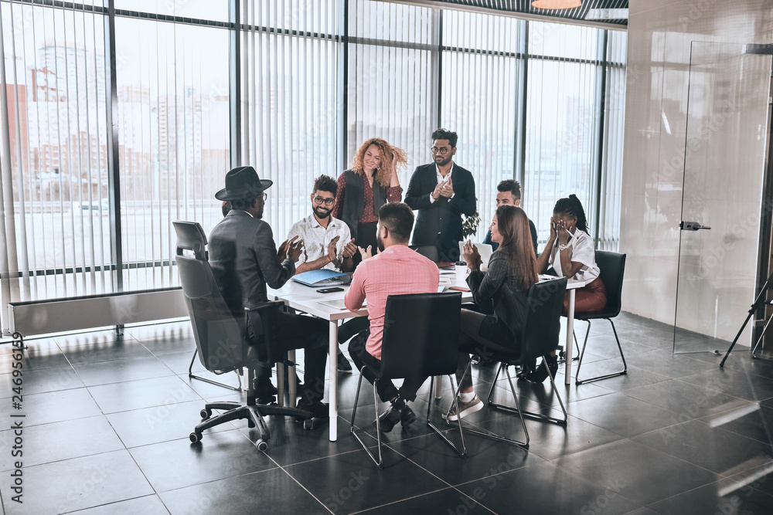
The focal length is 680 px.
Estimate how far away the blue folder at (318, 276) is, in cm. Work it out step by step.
Edge pixels: (292, 280), (351, 275)
True size ≈ 38.6 cm
Apparent size = √((351 - 292)² + (280 - 275)²) = 59 px
Depth = focal length · true size / apparent size = 680 · 38.6 / 59 = 444.9 cm
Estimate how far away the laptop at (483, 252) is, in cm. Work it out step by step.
Edge pixels: (459, 252), (493, 252)
True size ≈ 22.5 cm
Apparent size = 493 - 459 = 34 px
Depth = focal length · true size / apparent size = 680 · 22.5 / 34 = 450.0 cm
